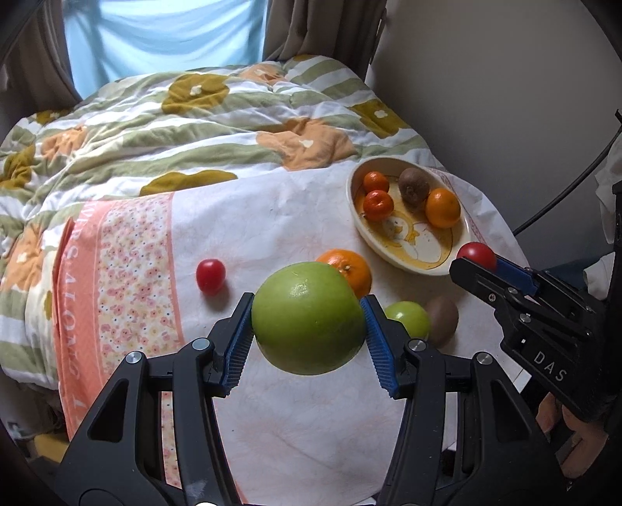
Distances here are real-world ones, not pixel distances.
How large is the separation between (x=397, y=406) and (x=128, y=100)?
118.0cm

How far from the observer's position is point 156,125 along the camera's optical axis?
1.889 feet

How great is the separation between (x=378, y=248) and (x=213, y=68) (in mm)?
1167

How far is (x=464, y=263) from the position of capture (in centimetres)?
12.5

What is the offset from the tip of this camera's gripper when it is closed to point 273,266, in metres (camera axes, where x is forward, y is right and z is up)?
(0.121, -0.039, 0.005)

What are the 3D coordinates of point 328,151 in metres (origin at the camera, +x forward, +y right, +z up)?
(0.642, 0.053, 0.241)

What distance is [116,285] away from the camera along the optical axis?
19.9 centimetres

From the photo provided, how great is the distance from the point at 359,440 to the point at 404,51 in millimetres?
1388

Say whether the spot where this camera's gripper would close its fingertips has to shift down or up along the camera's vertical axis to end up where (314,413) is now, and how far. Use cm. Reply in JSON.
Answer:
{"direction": "down", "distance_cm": 12.8}

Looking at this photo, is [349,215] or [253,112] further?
[253,112]

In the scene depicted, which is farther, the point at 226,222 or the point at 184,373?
the point at 226,222

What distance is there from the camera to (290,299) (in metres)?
0.089

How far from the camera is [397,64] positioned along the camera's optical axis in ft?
3.057

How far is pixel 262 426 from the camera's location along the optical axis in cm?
16.4

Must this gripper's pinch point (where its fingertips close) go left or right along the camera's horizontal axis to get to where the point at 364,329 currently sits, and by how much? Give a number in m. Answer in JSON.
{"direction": "right", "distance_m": 0.024}

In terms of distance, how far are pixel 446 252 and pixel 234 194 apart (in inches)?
11.77

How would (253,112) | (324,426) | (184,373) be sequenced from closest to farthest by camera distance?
1. (184,373)
2. (324,426)
3. (253,112)

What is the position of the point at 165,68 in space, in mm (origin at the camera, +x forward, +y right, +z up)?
(875, -789, 921)

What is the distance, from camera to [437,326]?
0.692 ft

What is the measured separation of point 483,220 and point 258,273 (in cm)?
40.0

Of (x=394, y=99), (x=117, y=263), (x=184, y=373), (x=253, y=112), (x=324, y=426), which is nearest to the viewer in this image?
(x=184, y=373)

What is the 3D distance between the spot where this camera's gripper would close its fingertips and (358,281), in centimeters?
9.0

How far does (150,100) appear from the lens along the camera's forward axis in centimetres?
63.3

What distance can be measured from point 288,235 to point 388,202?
128mm

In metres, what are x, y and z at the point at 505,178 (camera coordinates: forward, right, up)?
(0.638, 0.714, 0.219)

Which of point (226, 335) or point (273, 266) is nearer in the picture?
point (226, 335)

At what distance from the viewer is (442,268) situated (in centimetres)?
26.6
